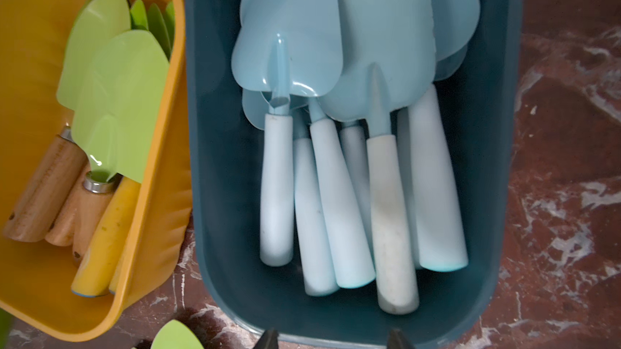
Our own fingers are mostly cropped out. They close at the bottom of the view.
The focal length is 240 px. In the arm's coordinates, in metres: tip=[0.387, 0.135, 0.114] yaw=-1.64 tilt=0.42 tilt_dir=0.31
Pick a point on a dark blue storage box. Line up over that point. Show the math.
Dark blue storage box: pixel (258, 293)
Going straight down, the gripper lands at: (349, 277)
Offset right in the image ≈ -0.061 m
Offset up in the image ≈ -0.013 m
Image right, in the arm's axes = (cos(yaw), sin(yaw)) = (cos(-1.64), sin(-1.64)) = (-0.069, -0.998)
Image up, in the arm's axes = (-sin(yaw), cos(yaw)) = (0.998, -0.069)
Move = offset right · image right + offset up · image up = -0.061 · (-0.069, -0.998) + (-0.013) · (0.998, -0.069) = (-0.009, 0.062) m
Goal = tip + move = (0.387, 0.135) + (-0.009, 0.062) = (0.378, 0.197) m
Length of the move = √((-0.009)² + 0.062²) = 0.063 m
Lined up before moving (within 0.02 m)? 0.063 ≥ 0.02, so no
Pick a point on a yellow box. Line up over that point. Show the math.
Yellow box: pixel (72, 315)
Going straight down, the gripper lands at: (349, 277)
Offset right in the image ≈ -0.206 m
Offset up in the image ≈ -0.039 m
Image right, in the arm's axes = (cos(yaw), sin(yaw)) = (cos(-1.64), sin(-1.64)) = (-0.069, -0.998)
Image up, in the arm's axes = (-sin(yaw), cos(yaw)) = (0.998, -0.069)
Move = offset right · image right + offset up · image up = -0.206 · (-0.069, -0.998) + (-0.039) · (0.998, -0.069) = (-0.025, 0.208) m
Goal = tip + move = (0.387, 0.135) + (-0.025, 0.208) = (0.362, 0.343) m
Length of the move = √((-0.025)² + 0.208²) = 0.209 m
Lined up before moving (within 0.02 m)? 0.209 ≥ 0.02, so no
